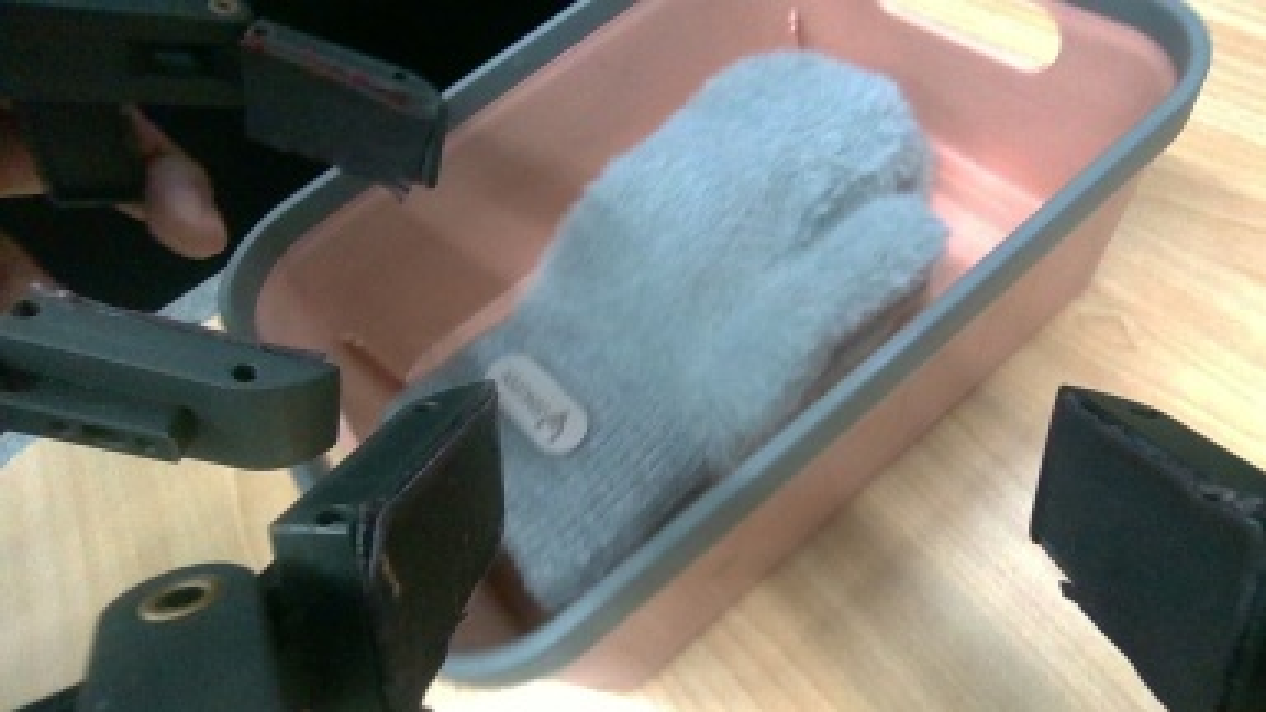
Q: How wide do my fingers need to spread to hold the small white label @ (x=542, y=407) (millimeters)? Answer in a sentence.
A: The physical width of the small white label @ (x=542, y=407) comes out to 16 mm.
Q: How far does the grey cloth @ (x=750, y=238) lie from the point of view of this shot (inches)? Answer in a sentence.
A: The depth of the grey cloth @ (x=750, y=238) is 8.7 in.
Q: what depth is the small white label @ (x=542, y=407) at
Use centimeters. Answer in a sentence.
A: In this image, the depth of the small white label @ (x=542, y=407) is roughly 20.0 cm.
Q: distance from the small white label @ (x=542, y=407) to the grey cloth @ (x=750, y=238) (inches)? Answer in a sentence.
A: The small white label @ (x=542, y=407) and the grey cloth @ (x=750, y=238) are 3.2 in apart.
